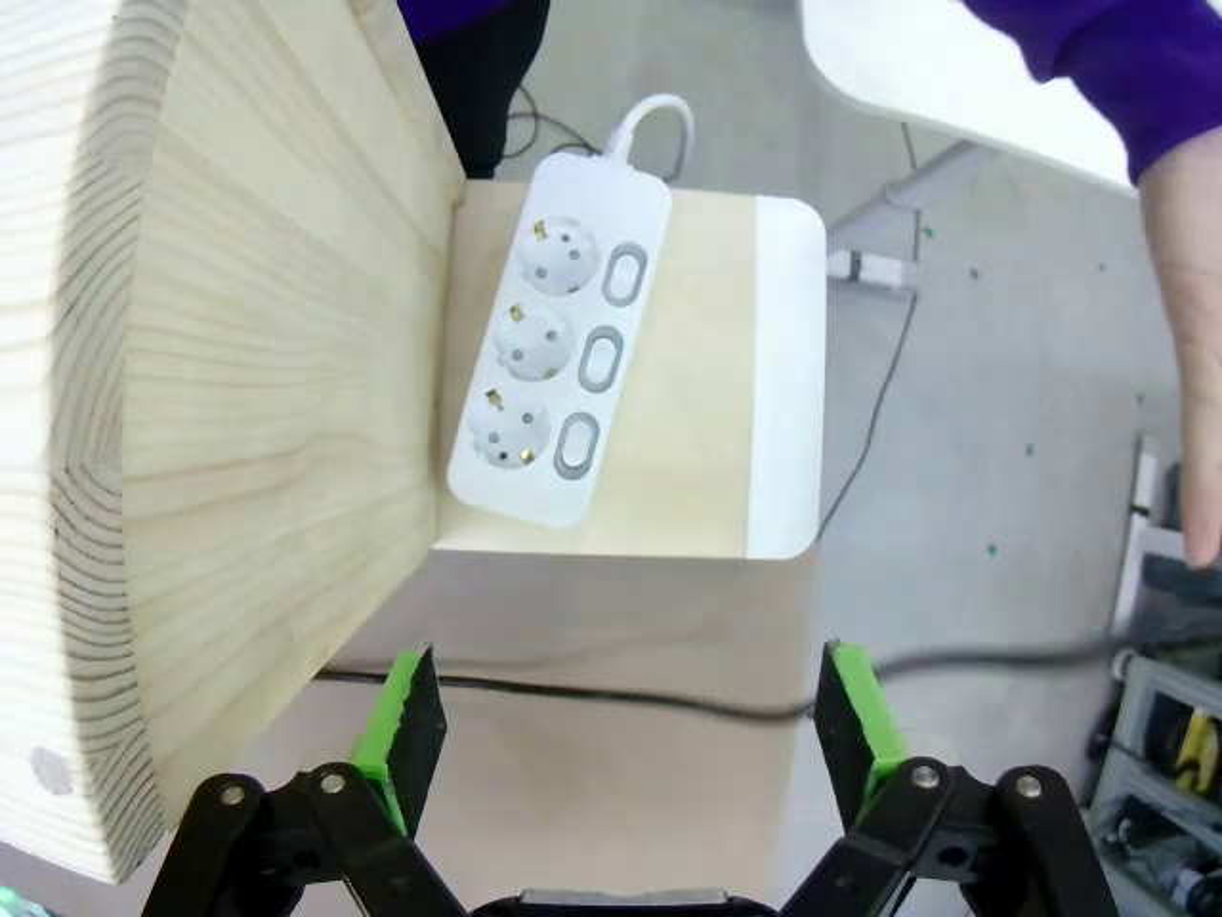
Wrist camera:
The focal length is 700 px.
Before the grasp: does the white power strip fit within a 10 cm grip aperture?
Yep

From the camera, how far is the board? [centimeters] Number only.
36.1

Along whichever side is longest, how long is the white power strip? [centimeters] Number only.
17.8

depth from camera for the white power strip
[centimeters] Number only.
31.6

